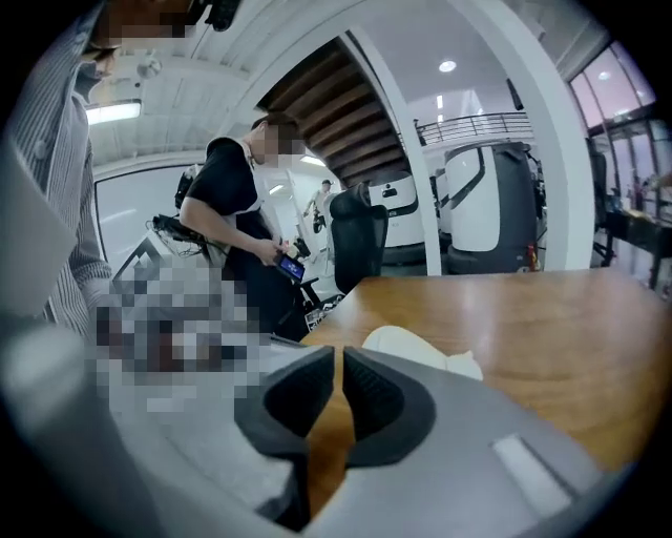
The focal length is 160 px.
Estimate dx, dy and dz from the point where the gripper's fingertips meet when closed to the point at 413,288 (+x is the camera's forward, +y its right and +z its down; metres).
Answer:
(0.326, 0.228, 0.008)

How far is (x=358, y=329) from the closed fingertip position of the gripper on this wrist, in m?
0.248

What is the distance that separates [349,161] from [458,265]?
86.74 inches

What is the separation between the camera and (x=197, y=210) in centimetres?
38.3

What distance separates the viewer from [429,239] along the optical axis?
971 mm

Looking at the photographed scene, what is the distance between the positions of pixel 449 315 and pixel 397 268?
5.095ft

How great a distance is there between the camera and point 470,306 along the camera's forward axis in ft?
0.930

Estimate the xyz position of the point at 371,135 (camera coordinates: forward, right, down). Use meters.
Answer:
(1.756, 0.461, -1.795)

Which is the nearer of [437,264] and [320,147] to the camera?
[437,264]

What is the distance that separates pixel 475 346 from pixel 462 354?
9.8 centimetres

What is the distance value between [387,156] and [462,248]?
6.209 ft

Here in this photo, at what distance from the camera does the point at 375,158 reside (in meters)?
2.209

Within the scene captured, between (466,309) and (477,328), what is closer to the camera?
(477,328)

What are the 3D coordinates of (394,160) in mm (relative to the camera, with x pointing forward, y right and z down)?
(2163, 909, -1707)

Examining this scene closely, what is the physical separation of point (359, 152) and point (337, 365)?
106.77 inches

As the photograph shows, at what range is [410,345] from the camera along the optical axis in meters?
0.173

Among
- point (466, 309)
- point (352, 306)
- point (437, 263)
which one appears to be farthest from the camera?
point (437, 263)

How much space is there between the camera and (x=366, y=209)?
0.769 m

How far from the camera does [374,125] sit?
1.681 metres

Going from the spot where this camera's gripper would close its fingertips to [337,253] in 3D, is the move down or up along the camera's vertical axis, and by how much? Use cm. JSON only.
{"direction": "up", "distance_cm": 14.9}

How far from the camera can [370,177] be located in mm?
2563

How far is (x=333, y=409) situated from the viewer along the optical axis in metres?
0.176

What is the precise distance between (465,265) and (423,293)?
1034 millimetres

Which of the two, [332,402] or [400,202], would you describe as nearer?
[332,402]

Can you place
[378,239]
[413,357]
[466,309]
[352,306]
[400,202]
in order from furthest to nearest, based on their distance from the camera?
1. [400,202]
2. [378,239]
3. [352,306]
4. [466,309]
5. [413,357]

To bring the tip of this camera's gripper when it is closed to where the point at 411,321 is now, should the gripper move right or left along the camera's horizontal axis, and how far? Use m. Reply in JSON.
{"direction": "right", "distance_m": 0.165}

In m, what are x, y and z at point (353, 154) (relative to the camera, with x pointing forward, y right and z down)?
(2.178, 0.254, -1.766)
